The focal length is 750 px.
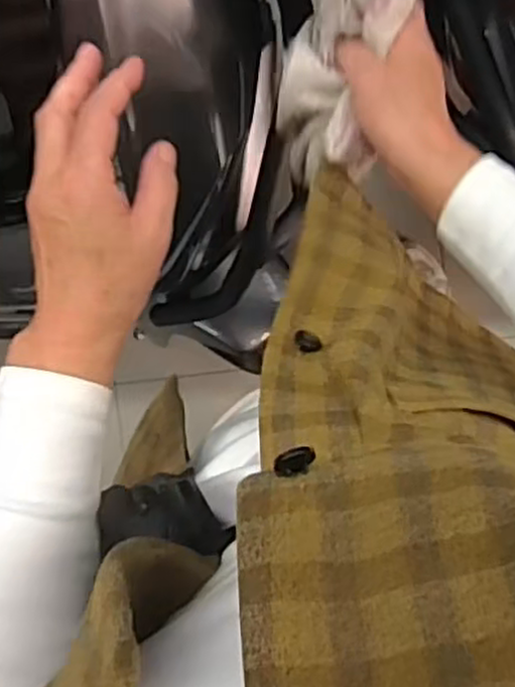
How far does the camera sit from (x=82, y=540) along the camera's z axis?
0.387m

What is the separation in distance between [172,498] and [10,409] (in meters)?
0.104

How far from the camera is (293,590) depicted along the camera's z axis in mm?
238

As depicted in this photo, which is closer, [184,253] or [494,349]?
[494,349]

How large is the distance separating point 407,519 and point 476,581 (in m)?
0.030

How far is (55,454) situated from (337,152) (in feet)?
0.801

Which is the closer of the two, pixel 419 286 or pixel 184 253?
pixel 419 286

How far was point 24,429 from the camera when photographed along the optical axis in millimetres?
381

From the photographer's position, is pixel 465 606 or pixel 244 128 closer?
pixel 465 606

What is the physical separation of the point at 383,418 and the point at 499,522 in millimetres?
143

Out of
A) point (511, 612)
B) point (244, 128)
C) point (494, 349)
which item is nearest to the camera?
point (511, 612)

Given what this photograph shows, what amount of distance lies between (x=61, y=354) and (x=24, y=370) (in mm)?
22

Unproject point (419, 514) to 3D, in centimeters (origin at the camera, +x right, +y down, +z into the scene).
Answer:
(5.2, 5.3, 24.3)

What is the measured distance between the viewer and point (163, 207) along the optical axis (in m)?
0.399

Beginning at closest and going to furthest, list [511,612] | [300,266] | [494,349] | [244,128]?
[511,612] < [300,266] < [494,349] < [244,128]

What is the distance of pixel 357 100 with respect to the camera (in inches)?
17.55

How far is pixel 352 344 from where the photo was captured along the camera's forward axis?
398 millimetres

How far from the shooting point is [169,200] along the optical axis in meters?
0.403

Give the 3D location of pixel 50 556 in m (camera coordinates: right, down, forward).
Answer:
(-0.097, 0.099, 0.373)

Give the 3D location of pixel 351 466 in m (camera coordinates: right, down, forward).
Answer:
(0.034, 0.043, 0.271)

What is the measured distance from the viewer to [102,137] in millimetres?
375

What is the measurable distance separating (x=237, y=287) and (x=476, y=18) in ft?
1.041

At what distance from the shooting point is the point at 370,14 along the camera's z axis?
43.6 centimetres
